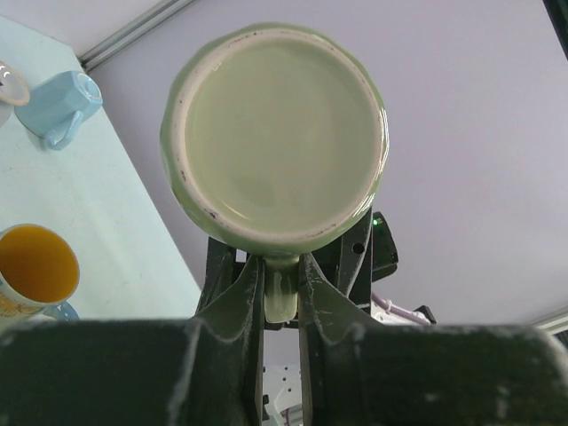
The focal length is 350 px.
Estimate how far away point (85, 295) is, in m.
0.506
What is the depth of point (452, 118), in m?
0.752
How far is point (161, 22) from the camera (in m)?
0.804
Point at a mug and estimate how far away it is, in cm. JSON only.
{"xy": [275, 135], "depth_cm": 10.9}
